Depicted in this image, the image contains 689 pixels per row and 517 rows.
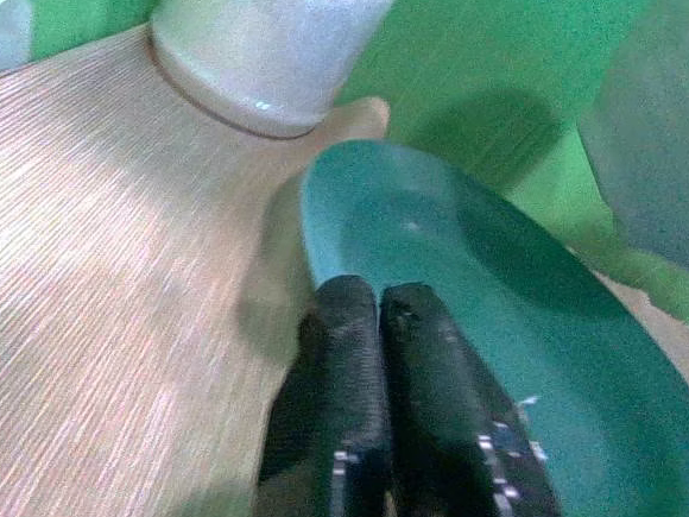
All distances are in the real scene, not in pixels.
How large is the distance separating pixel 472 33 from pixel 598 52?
0.300 ft

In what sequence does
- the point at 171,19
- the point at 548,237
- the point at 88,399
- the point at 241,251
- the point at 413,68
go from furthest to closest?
1. the point at 413,68
2. the point at 548,237
3. the point at 171,19
4. the point at 241,251
5. the point at 88,399

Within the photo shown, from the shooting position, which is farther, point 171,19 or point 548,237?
point 548,237

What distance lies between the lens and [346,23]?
0.756ft

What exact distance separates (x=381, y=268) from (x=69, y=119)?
0.140m

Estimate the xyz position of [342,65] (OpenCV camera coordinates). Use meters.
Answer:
(-0.001, -0.101, 0.253)

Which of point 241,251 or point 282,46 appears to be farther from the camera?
point 282,46

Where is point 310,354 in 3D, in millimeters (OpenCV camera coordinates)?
(-5, 14, 72)

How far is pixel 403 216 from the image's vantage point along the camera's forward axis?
0.840 ft

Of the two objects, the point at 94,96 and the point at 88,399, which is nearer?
the point at 88,399

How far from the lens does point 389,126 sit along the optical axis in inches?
14.09

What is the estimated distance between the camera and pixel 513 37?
0.325 m

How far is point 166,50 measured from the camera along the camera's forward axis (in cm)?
22.6

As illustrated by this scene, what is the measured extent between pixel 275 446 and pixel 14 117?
0.165 m

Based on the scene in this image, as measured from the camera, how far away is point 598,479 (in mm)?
204

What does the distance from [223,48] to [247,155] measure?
0.049 meters

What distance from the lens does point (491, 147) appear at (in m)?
0.374

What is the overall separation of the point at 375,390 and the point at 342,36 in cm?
21.2

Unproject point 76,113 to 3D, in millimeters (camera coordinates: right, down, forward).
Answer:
(-103, -56, 183)

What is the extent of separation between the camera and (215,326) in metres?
0.156

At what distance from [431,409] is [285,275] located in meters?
0.132

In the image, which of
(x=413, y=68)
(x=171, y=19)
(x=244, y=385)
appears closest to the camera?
(x=244, y=385)

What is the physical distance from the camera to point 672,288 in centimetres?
48.1
